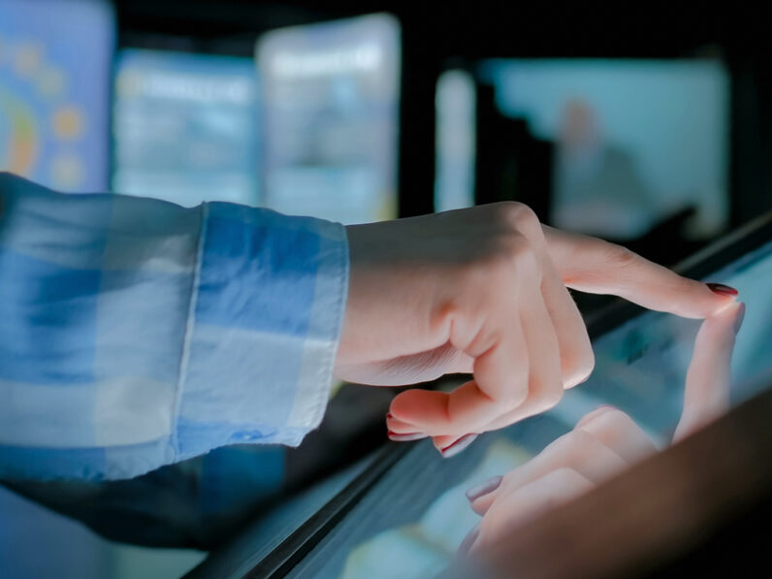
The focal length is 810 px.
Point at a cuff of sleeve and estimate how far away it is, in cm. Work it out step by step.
Pixel: (260, 328)
Endpoints: (233, 443), (286, 217)
Apparent size = √((286 − 233)² + (443 − 217)²) = 232 px
Real size ≈ 10.0 cm
Depth = focal length × real size / apparent size = 810 × 10.0 / 232 = 34.9 cm
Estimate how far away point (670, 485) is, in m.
0.27
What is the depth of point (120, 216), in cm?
34.5
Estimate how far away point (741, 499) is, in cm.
27.1
